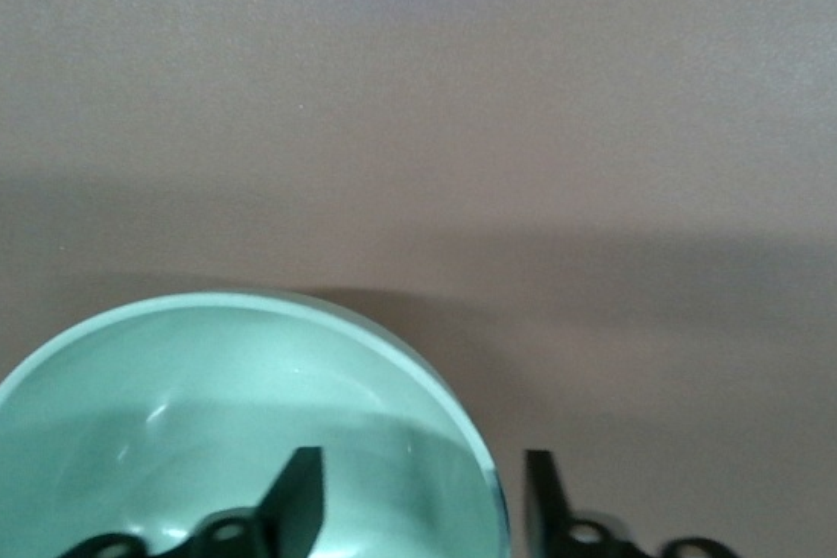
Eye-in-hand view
The green bowl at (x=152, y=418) — depth, in centimeters? Answer in JSON.

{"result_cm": 18.1}

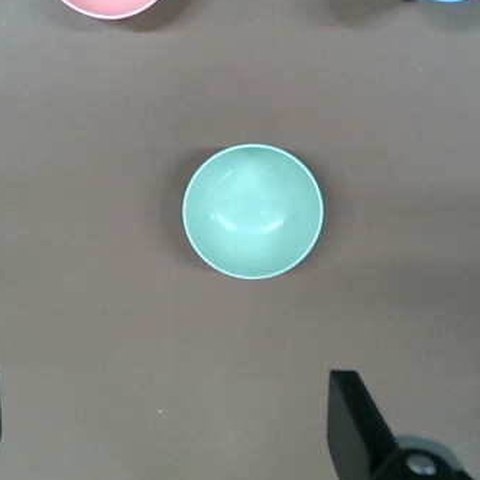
The green bowl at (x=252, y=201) — depth, in centimeters? Answer in JSON.

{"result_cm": 58.6}

